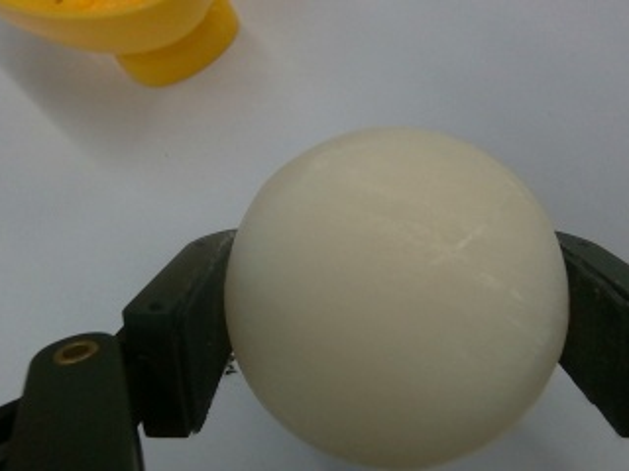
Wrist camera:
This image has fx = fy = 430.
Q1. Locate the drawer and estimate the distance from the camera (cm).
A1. I'd need a view that shows the drawer, and this one doesn't.

